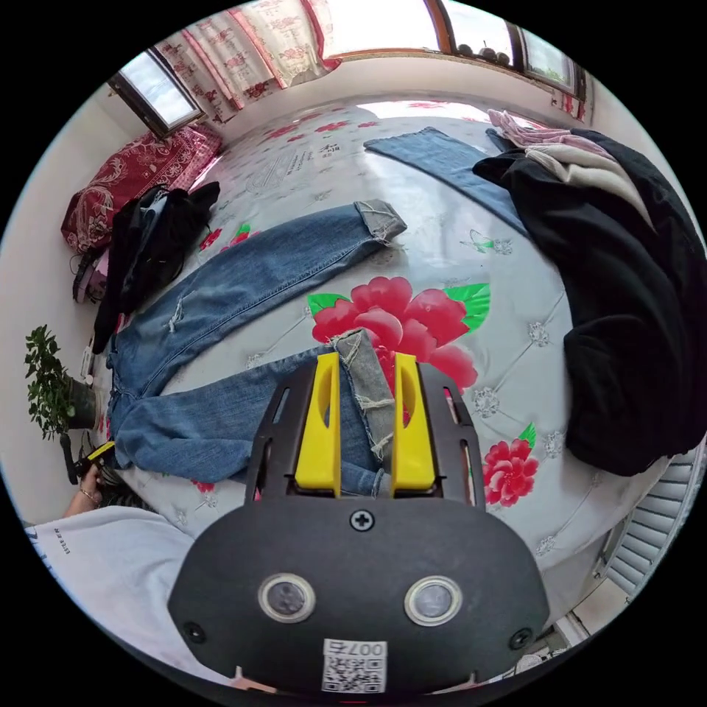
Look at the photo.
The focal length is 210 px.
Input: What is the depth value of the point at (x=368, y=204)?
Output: 28.7cm from the camera.
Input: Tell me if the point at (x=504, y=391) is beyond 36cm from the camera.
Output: No
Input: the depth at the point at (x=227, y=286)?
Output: The camera is 33.4cm from the point at (x=227, y=286).
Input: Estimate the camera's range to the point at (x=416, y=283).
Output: I'd say 25.6cm.
